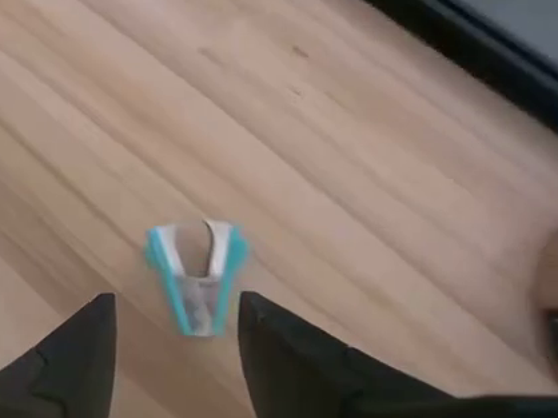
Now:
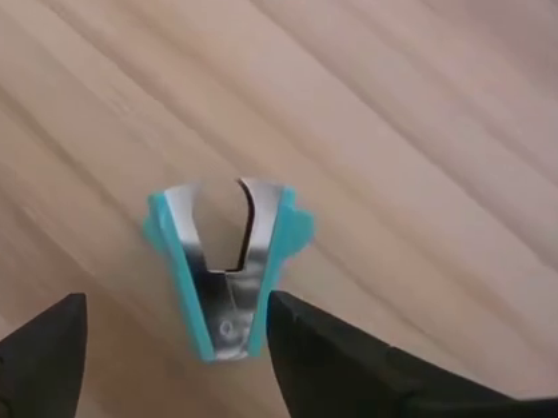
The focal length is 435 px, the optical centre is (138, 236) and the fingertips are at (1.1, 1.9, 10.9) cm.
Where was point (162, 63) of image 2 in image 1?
[153, 144]
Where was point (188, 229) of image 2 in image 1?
[172, 251]
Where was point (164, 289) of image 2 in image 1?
[156, 289]
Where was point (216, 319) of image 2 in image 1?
[192, 309]
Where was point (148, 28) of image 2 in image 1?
[144, 122]
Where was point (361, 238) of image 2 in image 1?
[288, 255]
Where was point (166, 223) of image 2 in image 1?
[158, 248]
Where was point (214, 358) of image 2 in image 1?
[191, 334]
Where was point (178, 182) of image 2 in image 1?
[165, 222]
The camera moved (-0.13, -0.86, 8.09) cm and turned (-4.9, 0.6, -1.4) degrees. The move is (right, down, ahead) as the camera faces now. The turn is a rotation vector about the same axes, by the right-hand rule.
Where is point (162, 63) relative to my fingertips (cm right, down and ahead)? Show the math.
Match in image 1: (153, 144)
Lens distortion: small
Without the rotation = (153, 144) rotated by (4.9, -0.6, 1.4) degrees = (151, 105)
Shift in y = 105 - 63 = 42 px
Pixels from centre = 105 - 236 = -131 px
Depth = (focal length * move down - pixels from centre * move ahead) / shift = (435 * (-0.86) - (-131) * 8.09) / 42 = (-374.1 - (-1059.79)) / 42 = 685.69 / 42 = 16.3 cm
Right of the camera = (x - centre x) * depth / focal length = (162 - 138) * 16.3 / 435 = 0.9 cm
Down from the camera = (y - centre y) * depth / focal length = (63 - 236) * 16.3 / 435 = -6.5 cm
Offset = (right, down, depth) - fingertips = (0.9, -6.5, 16.3) - (1.1, 1.9, 10.9) = (-0.2, -8.4, 5.4) cm
Between the fingers? no
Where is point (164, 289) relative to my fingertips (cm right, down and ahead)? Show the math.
Match in image 1: (156, 289)
Lens distortion: small
Without the rotation = (156, 289) rotated by (4.9, -0.6, 1.4) degrees = (150, 252)
Shift in y = 252 - 289 = -37 px
Pixels from centre = 252 - 236 = 16 px
Depth = (focal length * move down - pixels from centre * move ahead) / shift = (435 * (-0.86) - 16 * 8.09) / (-37) = (-374.1 - 129.44) / (-37) = -503.54 / (-37) = 13.6 cm
Right of the camera = (x - centre x) * depth / focal length = (164 - 138) * 13.6 / 435 = 0.8 cm
Down from the camera = (y - centre y) * depth / focal length = (289 - 236) * 13.6 / 435 = 1.7 cm
Offset = (right, down, depth) - fingertips = (0.8, 1.7, 13.6) - (1.1, 1.9, 10.9) = (-0.3, -0.2, 2.7) cm
Between the fingers? no
